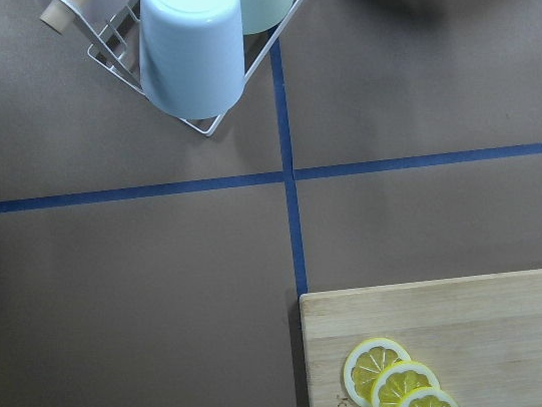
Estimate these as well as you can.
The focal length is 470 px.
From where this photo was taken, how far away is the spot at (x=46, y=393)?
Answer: 40.1cm
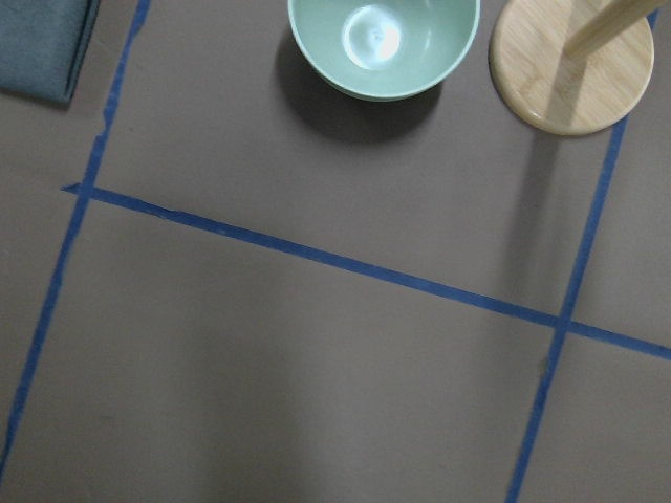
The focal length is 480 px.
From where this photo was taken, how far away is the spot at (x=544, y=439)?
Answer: 39.5cm
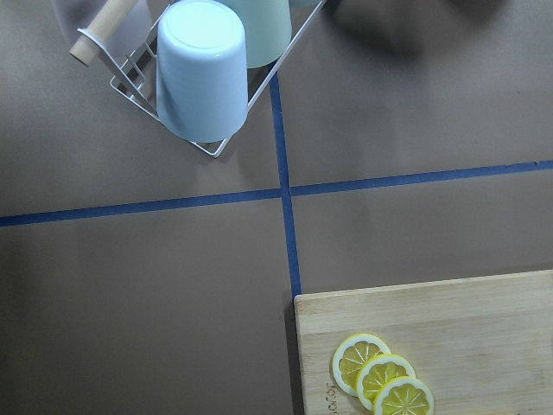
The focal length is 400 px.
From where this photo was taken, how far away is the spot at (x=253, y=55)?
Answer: 31.9cm
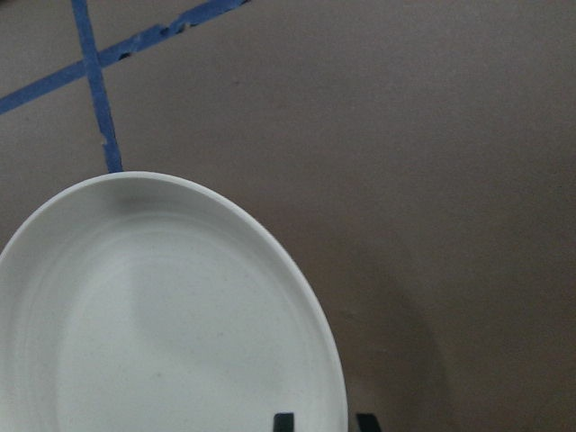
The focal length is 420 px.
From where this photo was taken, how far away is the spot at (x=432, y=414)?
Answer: 17.6cm
